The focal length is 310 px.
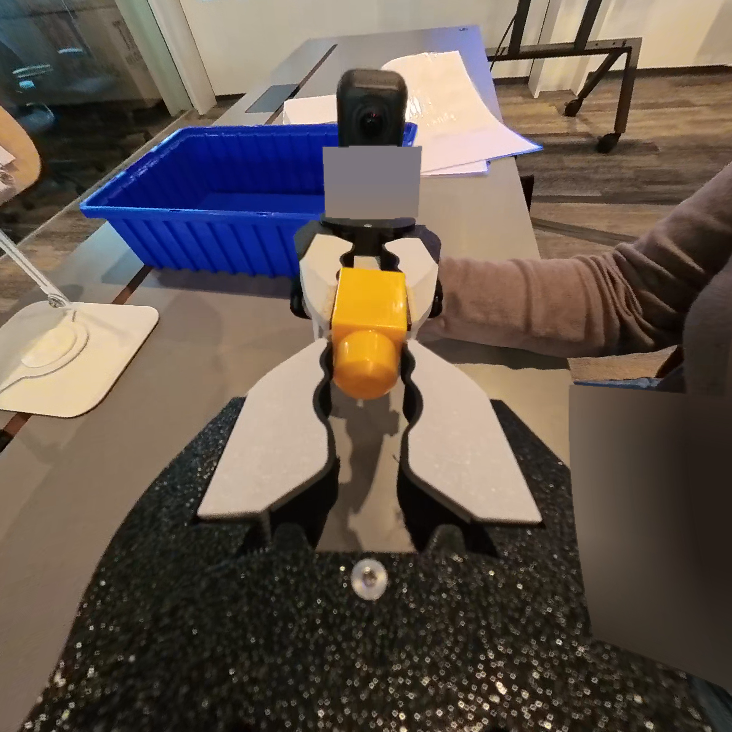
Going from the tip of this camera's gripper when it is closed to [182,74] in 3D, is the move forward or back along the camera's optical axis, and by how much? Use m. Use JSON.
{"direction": "forward", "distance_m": 2.964}

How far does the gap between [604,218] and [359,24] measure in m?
2.973

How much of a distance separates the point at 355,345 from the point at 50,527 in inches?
13.79

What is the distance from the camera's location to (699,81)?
2677mm

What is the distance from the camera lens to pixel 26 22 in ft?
7.934

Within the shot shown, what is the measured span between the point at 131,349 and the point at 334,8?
4.045 m

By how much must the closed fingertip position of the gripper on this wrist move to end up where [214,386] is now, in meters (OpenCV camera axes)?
(-0.171, 0.032, 0.203)

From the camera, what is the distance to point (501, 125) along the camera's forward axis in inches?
26.43

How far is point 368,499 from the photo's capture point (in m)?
0.266

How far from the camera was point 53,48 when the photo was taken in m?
2.557

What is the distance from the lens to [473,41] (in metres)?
1.101

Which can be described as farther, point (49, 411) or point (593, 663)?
point (49, 411)

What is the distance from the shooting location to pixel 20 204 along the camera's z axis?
2387 millimetres

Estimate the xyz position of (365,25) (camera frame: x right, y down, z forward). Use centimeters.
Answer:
(-0.2, -316.2, 285.1)

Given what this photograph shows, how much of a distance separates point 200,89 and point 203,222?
14.182 ft

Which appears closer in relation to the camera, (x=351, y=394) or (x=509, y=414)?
(x=509, y=414)

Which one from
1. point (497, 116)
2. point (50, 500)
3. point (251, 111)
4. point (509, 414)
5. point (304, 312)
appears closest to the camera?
point (509, 414)

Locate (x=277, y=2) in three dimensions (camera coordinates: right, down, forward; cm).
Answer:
(-81.6, -336.3, 283.8)

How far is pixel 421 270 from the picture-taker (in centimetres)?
16.8

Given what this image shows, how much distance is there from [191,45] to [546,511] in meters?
4.842

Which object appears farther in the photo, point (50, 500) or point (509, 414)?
point (50, 500)

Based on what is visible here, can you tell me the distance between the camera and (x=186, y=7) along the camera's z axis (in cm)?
296.0

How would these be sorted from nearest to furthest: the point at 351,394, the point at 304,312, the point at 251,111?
the point at 351,394
the point at 304,312
the point at 251,111

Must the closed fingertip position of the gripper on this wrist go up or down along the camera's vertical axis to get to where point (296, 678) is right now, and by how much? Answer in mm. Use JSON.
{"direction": "down", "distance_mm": 50}

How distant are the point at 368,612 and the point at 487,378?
1.009 feet

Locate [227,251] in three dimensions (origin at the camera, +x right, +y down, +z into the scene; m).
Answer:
(-0.193, -0.159, 0.427)

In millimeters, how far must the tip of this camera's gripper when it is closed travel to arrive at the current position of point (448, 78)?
940
